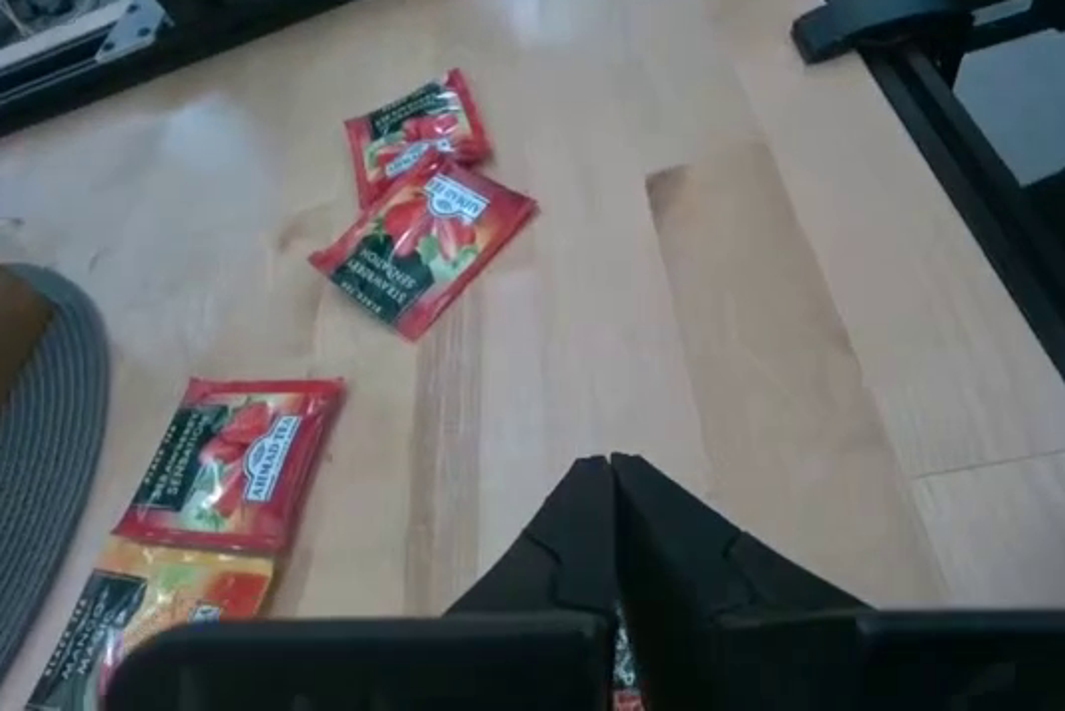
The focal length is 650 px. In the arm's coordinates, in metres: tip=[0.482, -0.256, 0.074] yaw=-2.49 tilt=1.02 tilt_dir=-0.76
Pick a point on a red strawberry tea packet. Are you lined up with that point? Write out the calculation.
Red strawberry tea packet: pixel (221, 490)
Where the gripper would land if it went straight down: (654, 596)
Error right in the image ≈ -0.146 m
Error up in the image ≈ 0.047 m
Image right, in the arm's axes = (cos(yaw), sin(yaw)) = (cos(-2.49), sin(-2.49)) = (-0.795, -0.606)
Image up, in the arm's axes = (-sin(yaw), cos(yaw)) = (0.606, -0.795)
Move = error right × image right + error up × image up = -0.146 × (-0.795, -0.606) + 0.047 × (0.606, -0.795) = (0.145, 0.051) m
New position = tip + move = (0.482, -0.256) + (0.145, 0.051) = (0.627, -0.205) m
Distance to move = √(0.145² + 0.051²) = 0.154 m
Lined up (within 0.02 m)? 0.154 ≥ 0.02, so no
